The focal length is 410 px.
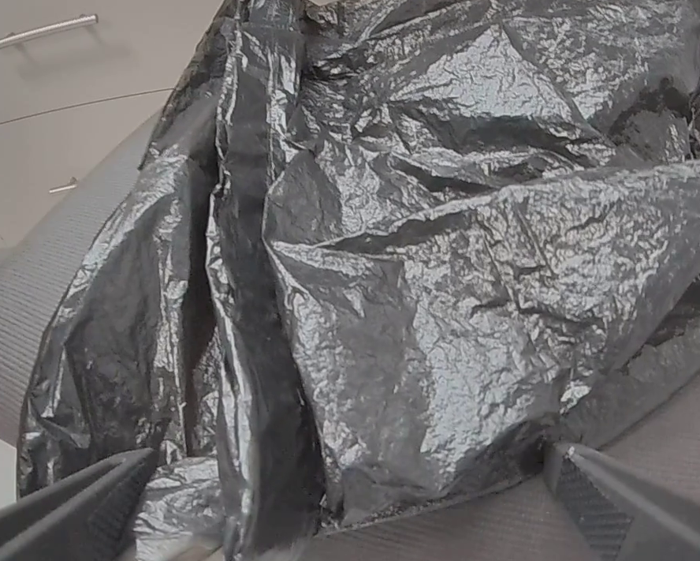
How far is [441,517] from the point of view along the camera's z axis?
0.288ft

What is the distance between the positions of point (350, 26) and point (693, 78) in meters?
0.192

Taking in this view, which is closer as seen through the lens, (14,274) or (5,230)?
(14,274)

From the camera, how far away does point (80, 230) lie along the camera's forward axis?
148mm

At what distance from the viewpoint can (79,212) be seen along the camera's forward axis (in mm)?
156

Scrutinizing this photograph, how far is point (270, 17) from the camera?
0.610 feet

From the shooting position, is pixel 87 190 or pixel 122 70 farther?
pixel 122 70

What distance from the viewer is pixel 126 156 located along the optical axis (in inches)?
7.33

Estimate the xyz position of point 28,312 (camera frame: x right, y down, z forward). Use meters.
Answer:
(-0.113, 0.013, 0.121)

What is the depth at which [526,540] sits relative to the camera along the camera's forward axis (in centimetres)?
8.4

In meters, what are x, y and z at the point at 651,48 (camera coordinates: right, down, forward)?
(0.128, -0.095, 0.132)

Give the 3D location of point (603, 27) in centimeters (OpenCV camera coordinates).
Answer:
(11.2, -10.9, 14.2)

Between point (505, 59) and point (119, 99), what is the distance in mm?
491

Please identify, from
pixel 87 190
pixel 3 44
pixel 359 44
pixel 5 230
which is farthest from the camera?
pixel 5 230

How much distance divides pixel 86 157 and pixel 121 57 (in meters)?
0.162

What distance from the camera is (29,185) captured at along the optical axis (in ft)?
1.646

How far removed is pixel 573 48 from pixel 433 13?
93 millimetres

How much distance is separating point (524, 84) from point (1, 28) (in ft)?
1.823

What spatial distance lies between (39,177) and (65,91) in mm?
152

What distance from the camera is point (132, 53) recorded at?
0.411 m

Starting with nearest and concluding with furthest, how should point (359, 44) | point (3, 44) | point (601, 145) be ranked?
1. point (601, 145)
2. point (359, 44)
3. point (3, 44)

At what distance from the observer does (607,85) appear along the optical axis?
13.2cm

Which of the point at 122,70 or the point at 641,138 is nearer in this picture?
the point at 641,138
